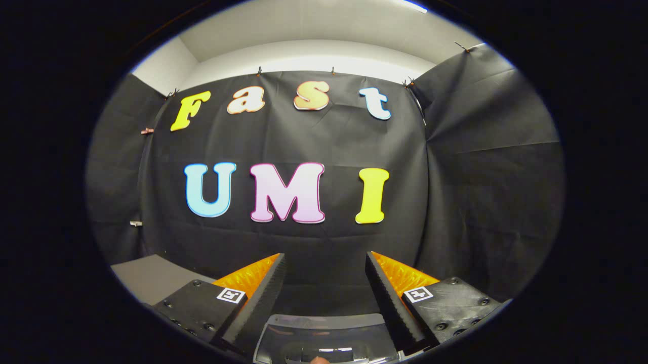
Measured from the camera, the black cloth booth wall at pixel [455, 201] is 59.0 cm away.
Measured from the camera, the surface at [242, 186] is 66.1 cm away.
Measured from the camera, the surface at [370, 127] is 75.4 cm away.
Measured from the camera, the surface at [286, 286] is 67.3 cm away.
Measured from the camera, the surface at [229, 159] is 64.9 cm away.
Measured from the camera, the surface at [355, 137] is 73.7 cm away.
